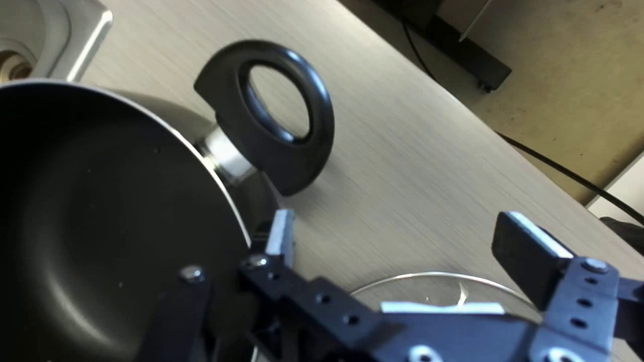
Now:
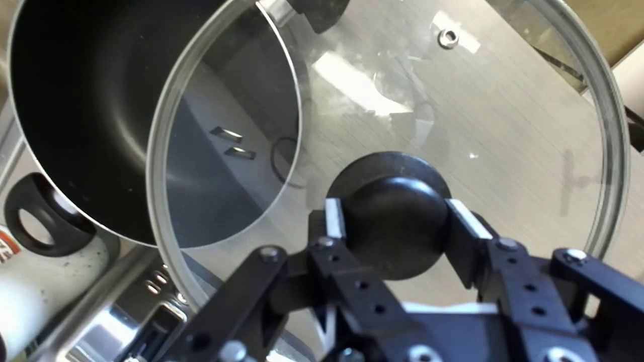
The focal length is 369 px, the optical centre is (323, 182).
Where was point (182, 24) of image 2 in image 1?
[136, 152]
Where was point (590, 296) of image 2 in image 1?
on the gripper
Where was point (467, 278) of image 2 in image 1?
on the gripper
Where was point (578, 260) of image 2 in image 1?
on the gripper
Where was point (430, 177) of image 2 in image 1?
moved
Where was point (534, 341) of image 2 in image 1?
on the gripper
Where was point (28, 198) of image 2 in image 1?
out of view
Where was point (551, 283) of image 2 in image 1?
on the gripper
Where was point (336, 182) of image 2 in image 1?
moved
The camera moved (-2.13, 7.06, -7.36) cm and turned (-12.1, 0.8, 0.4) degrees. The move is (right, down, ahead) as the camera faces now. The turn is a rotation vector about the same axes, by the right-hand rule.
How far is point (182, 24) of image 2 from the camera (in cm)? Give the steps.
Same point in image 1: (136, 152)
Lens distortion: small
With the camera's turn undone = (136, 152) rotated by (12.1, -0.8, -0.4) degrees = (121, 72)
Shift in x = 121 − 182 = -61 px
Pixels from centre = 121 − 323 = -202 px
Depth = (focal length × move right − pixels from centre × move ahead) ÷ shift = (369 × (-2.13) − (-202) × (-7.36)) ÷ (-61) = (-785.97 − 1486.72) ÷ (-61) = -2272.69 ÷ (-61) = 37.3 cm
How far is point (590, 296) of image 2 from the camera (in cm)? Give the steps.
Same point in image 1: it moves with the camera, so can't triangulate
Depth ≈ 11.6 cm
